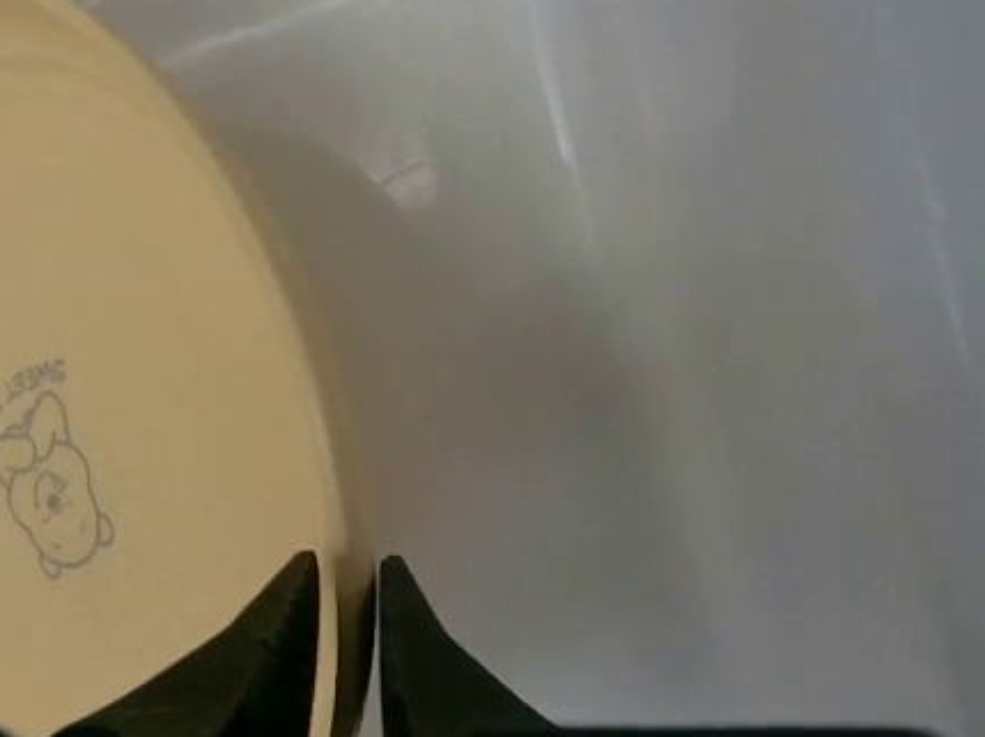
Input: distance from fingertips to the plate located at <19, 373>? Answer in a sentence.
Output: Right now, the plate located at <19, 373> is 0.091 m from the gripper tips.
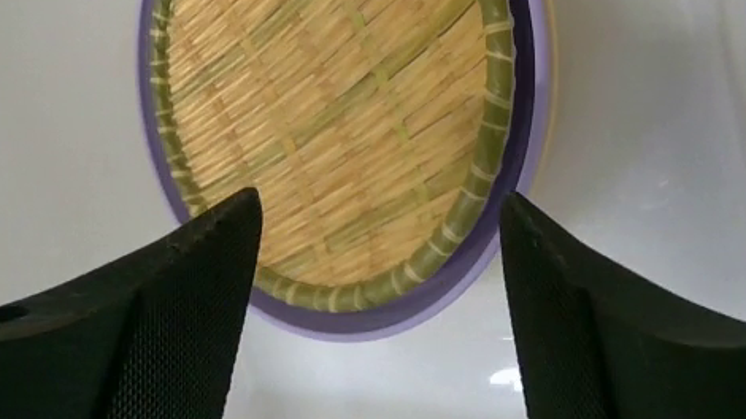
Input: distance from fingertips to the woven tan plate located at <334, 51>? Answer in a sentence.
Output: Right now, the woven tan plate located at <334, 51> is 0.094 m from the gripper tips.
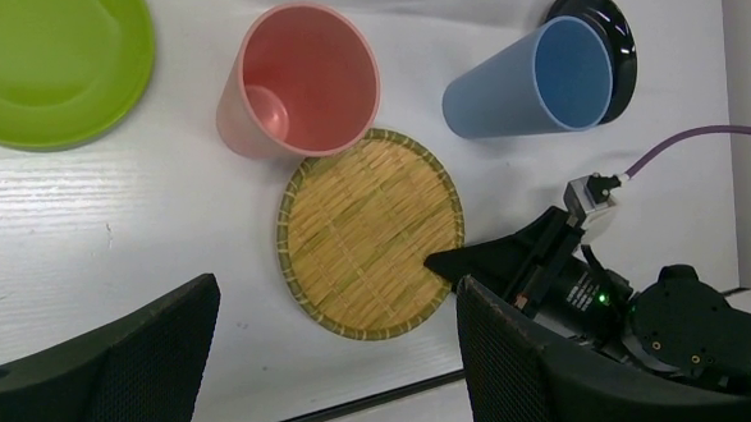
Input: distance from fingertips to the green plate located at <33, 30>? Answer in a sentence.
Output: Right now, the green plate located at <33, 30> is 0.310 m from the gripper tips.
